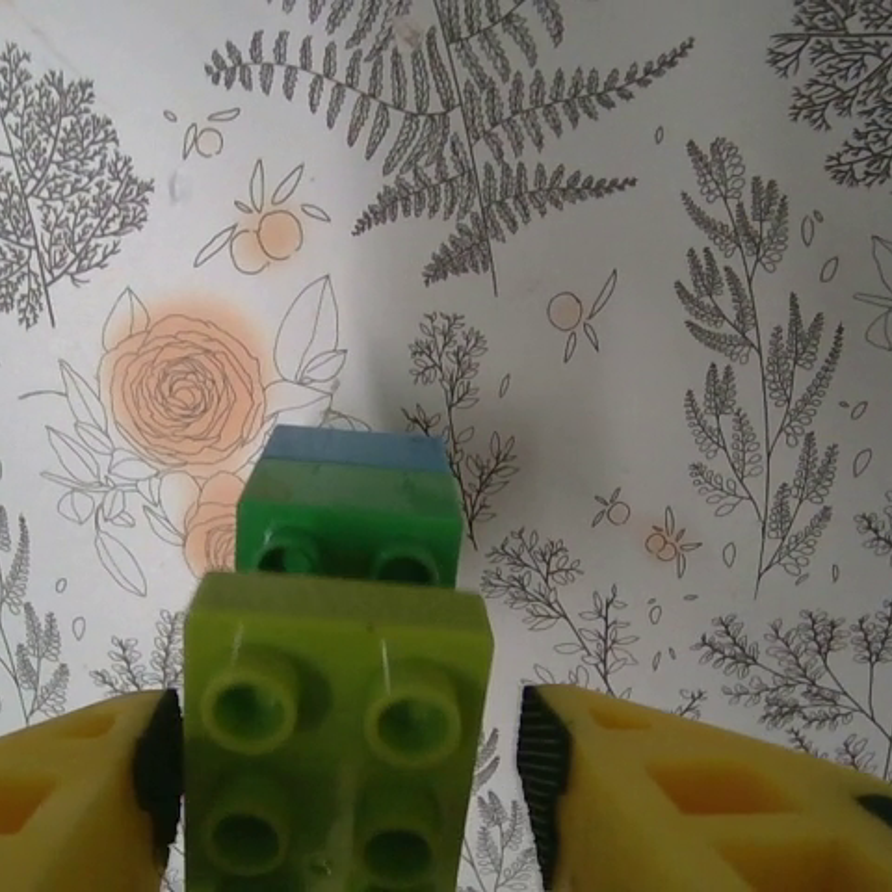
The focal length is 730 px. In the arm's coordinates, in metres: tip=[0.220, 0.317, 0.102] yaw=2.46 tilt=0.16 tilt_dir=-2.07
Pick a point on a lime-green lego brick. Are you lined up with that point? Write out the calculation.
Lime-green lego brick: pixel (335, 692)
Where the gripper would land: (352, 721)
Gap right in the picture ≈ -0.002 m
Gap up in the picture ≈ 0.015 m
Picture right, in the arm's axes = (cos(yaw), sin(yaw)) = (cos(2.46), sin(2.46)) = (-0.777, 0.630)
Picture up, in the arm's axes = (-sin(yaw), cos(yaw)) = (-0.630, -0.777)
Move = gap right × picture right + gap up × picture up = -0.002 × (-0.777, 0.630) + 0.015 × (-0.630, -0.777) = (-0.008, -0.013) m
New position = tip + move = (0.220, 0.317) + (-0.008, -0.013) = (0.212, 0.304) m
Distance to move = √((-0.008)² + (-0.013)²) = 0.015 m
Lined up (within 0.02 m)? 0.015 < 0.02, so yes
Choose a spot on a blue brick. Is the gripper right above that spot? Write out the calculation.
Blue brick: pixel (385, 450)
Where the gripper would land: (352, 721)
Gap right in the picture ≈ 0.005 m
Gap up in the picture ≈ 0.025 m
Picture right, in the arm's axes = (cos(yaw), sin(yaw)) = (cos(2.46), sin(2.46)) = (-0.777, 0.630)
Picture up, in the arm's axes = (-sin(yaw), cos(yaw)) = (-0.630, -0.777)
Move = gap right × picture right + gap up × picture up = 0.005 × (-0.777, 0.630) + 0.025 × (-0.630, -0.777) = (-0.020, -0.016) m
New position = tip + move = (0.220, 0.317) + (-0.020, -0.016) = (0.200, 0.301) m
Distance to move = √((-0.020)² + (-0.016)²) = 0.026 m
Lined up (within 0.02 m)? 0.026 ≥ 0.02, so no
